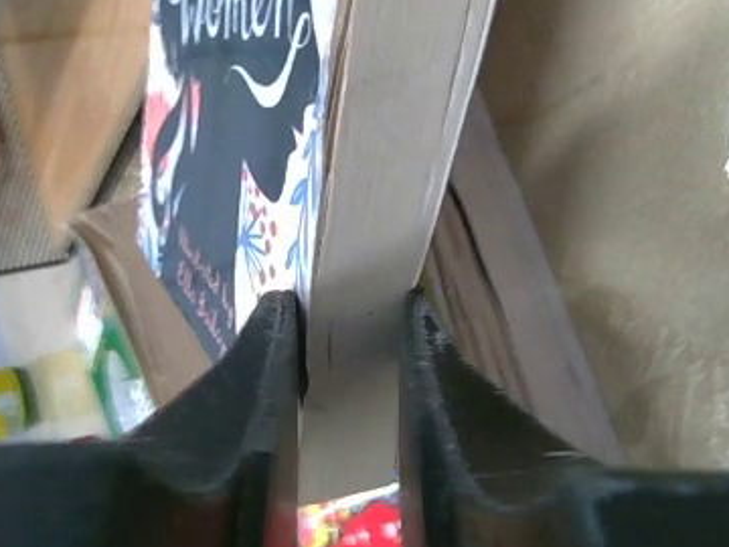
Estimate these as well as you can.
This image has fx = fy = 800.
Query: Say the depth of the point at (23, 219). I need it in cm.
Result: Estimated at 50.3 cm.
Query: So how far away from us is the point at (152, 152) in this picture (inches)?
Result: The depth is 9.0 in.
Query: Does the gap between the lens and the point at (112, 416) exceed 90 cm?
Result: no
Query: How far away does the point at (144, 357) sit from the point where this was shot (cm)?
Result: It's about 32.6 cm away.
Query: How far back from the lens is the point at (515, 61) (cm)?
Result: The point at (515, 61) sits about 16.5 cm away.
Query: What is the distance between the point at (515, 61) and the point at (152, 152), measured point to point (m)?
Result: Around 0.113 m, point to point.
